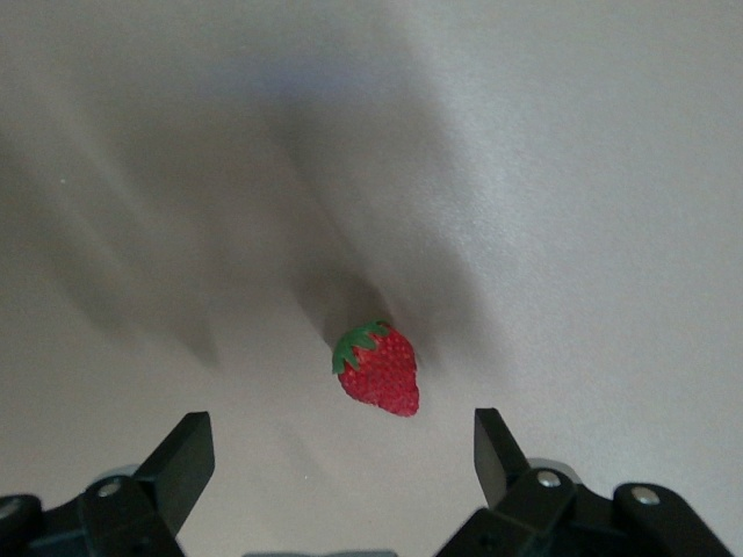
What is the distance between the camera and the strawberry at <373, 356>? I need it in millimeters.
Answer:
164 mm
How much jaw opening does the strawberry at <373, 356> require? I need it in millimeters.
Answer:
31 mm
